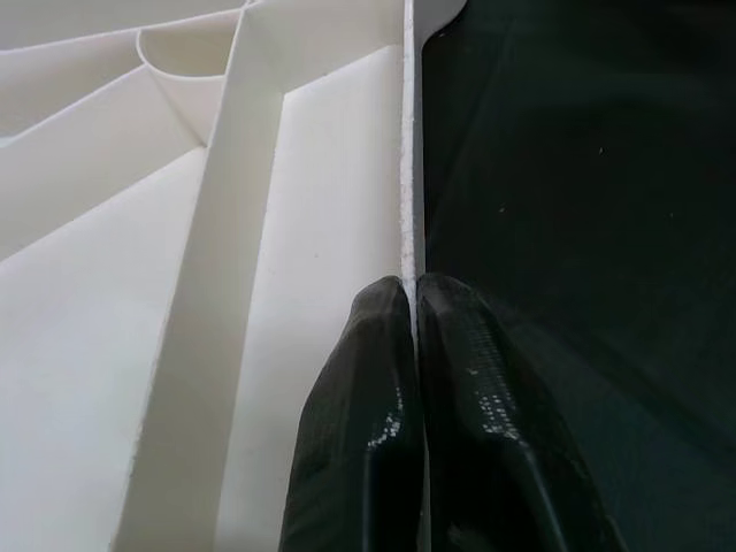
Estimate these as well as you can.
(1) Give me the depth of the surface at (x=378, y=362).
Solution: 6.4 centimetres.
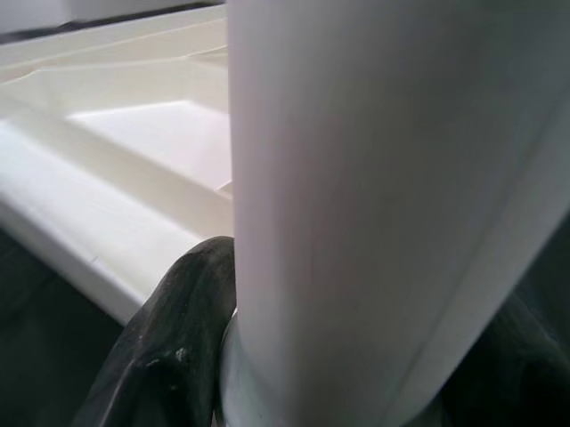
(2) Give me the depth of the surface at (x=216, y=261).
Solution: 7.2 centimetres.
